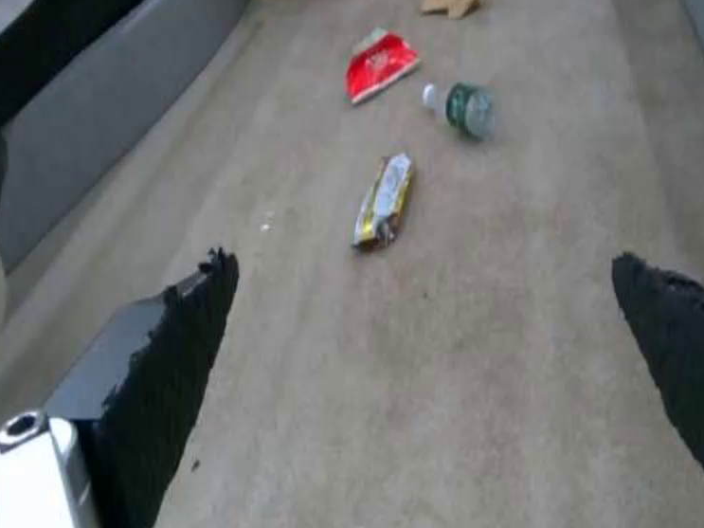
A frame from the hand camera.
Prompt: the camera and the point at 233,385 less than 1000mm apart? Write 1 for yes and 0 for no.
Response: 1

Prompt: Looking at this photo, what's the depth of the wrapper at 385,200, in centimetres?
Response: 71.0cm

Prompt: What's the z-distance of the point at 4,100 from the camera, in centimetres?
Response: 95.5cm

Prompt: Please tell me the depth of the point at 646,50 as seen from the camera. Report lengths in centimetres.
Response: 77.0cm

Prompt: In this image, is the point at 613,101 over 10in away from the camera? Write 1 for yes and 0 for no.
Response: 1

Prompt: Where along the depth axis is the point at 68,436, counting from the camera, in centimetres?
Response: 7.2cm

